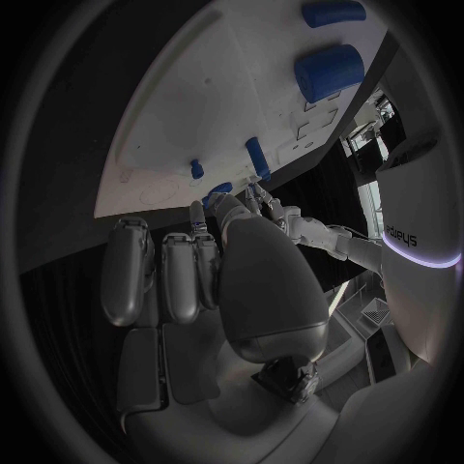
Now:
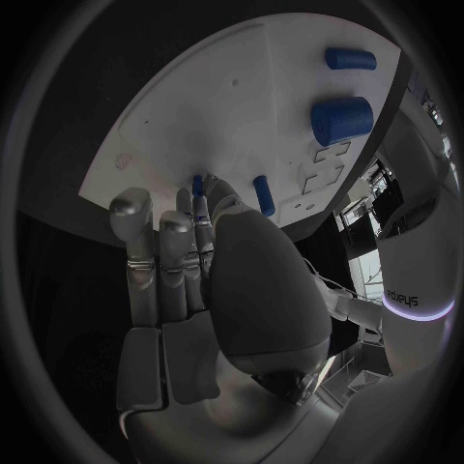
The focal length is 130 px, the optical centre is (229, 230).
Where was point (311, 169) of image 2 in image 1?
[302, 118]
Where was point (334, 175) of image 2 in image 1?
[329, 118]
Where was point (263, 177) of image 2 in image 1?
[254, 139]
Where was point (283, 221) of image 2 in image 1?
[283, 162]
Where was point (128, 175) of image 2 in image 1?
[133, 183]
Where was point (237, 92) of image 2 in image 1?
[212, 87]
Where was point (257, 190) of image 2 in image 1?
[250, 153]
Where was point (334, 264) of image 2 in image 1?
[343, 191]
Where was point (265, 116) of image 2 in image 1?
[244, 94]
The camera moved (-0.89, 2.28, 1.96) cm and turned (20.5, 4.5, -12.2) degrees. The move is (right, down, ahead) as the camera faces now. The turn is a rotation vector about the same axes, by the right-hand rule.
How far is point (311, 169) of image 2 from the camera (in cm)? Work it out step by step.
Same point in image 1: (302, 118)
Lens distortion: too large to triangulate
Depth ~ 14.6 cm
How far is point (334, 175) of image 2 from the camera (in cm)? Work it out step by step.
Same point in image 1: (329, 118)
Lens distortion: too large to triangulate
Depth ~ 15.3 cm
